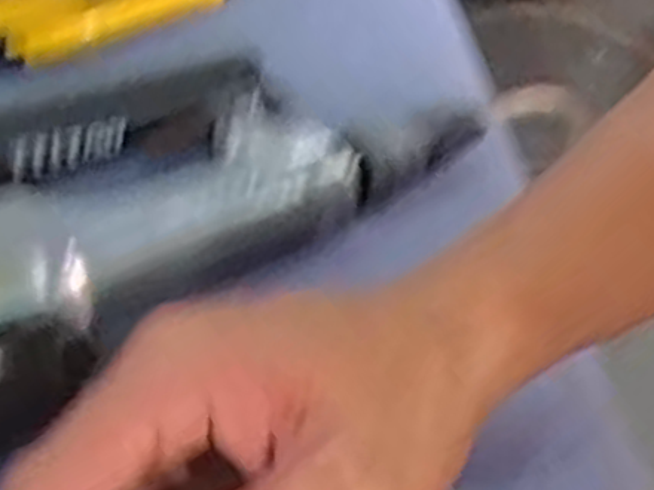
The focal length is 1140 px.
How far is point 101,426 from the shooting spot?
24.6 cm

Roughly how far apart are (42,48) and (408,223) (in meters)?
0.170

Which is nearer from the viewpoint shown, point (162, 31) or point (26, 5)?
point (26, 5)

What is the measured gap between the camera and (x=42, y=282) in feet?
1.098

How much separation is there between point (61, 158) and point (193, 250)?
0.070 metres

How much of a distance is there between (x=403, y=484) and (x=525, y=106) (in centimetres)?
29.5

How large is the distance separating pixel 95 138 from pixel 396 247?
120 mm

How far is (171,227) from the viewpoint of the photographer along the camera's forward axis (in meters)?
0.376

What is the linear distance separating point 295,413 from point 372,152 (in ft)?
0.629

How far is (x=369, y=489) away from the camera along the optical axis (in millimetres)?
243

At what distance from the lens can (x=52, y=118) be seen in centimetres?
42.1

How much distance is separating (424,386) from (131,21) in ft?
0.990

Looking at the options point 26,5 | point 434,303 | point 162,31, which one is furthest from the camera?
point 162,31

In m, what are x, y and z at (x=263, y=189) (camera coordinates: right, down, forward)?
(-0.022, -0.019, 0.396)

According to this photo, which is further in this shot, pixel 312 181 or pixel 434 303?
pixel 312 181

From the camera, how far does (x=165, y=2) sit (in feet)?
1.720

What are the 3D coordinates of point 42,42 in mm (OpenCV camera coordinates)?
(-118, -84, 476)

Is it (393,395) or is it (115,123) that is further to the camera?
(115,123)

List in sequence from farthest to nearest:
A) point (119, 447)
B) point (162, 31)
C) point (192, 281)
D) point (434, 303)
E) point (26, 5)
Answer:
1. point (162, 31)
2. point (26, 5)
3. point (192, 281)
4. point (434, 303)
5. point (119, 447)

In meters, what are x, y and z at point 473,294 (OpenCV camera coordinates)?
(0.037, 0.012, 0.283)

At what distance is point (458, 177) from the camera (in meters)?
0.460

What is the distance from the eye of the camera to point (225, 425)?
0.253 metres

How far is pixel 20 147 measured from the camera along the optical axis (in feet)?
1.332
